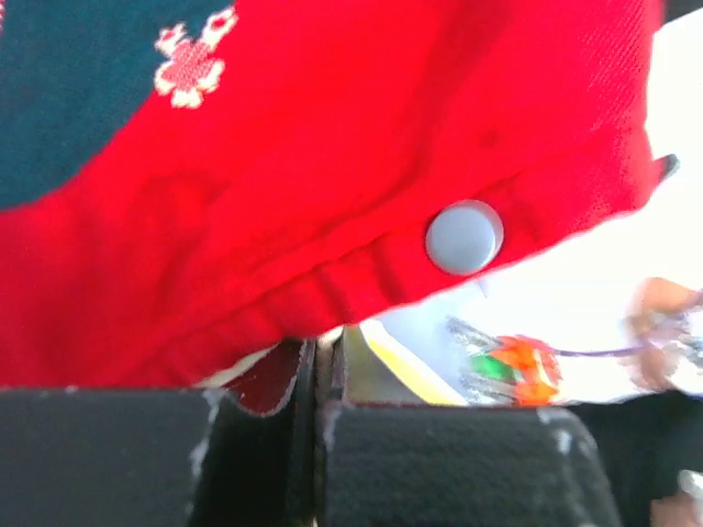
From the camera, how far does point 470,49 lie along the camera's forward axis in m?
0.10

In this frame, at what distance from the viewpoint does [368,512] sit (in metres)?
0.03

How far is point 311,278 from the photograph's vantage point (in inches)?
4.12

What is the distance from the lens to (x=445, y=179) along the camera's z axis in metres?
0.10

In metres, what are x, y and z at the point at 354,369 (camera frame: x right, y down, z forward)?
(0.001, 0.022, 0.091)

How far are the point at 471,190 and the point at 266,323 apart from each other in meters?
0.06

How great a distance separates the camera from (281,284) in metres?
0.11

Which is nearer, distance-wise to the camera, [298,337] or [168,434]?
[168,434]

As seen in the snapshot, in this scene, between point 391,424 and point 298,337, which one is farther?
point 298,337

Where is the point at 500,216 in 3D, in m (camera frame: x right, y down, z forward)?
(0.034, -0.011, 0.097)

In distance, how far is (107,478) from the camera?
0.03 m

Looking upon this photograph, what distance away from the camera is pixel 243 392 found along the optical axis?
0.08m

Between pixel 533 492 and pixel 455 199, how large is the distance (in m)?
0.08

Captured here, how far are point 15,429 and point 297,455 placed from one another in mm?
38

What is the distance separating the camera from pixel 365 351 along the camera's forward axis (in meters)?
0.10

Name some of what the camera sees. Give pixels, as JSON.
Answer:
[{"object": "grey snap button", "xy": [465, 236]}]
